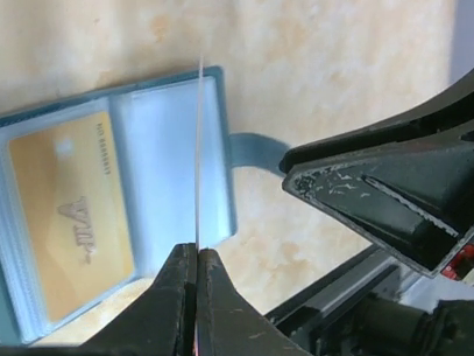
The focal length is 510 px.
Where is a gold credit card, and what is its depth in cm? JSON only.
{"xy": [64, 158], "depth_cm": 21.9}
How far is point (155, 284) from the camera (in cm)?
11.1
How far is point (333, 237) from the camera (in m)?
0.462
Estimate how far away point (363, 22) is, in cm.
44.0
